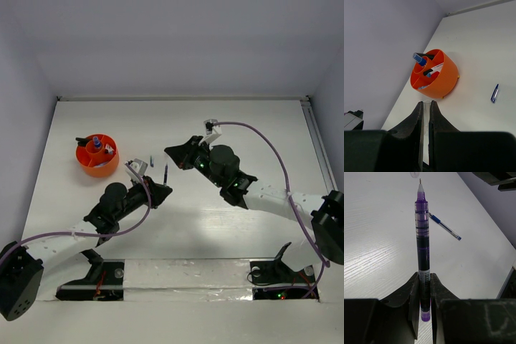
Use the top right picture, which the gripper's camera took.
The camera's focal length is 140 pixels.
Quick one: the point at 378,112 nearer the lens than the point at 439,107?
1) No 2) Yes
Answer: 1
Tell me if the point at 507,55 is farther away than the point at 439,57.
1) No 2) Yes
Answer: 1
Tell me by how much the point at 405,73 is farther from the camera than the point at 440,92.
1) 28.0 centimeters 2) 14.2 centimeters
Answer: 1
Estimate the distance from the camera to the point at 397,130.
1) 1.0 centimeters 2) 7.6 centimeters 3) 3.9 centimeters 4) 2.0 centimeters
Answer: 2
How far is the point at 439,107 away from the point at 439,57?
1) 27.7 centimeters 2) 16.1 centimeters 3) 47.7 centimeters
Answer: 2
